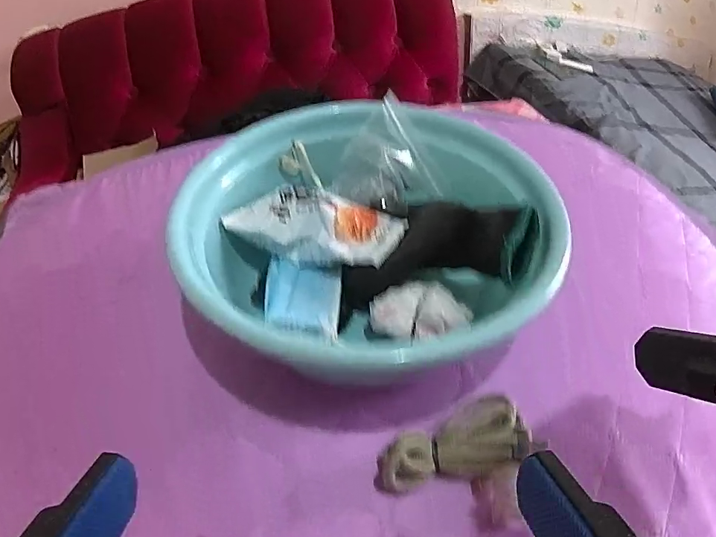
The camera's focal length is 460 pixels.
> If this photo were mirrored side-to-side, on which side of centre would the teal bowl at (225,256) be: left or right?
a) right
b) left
a
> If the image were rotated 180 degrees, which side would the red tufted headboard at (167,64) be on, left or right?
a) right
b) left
a
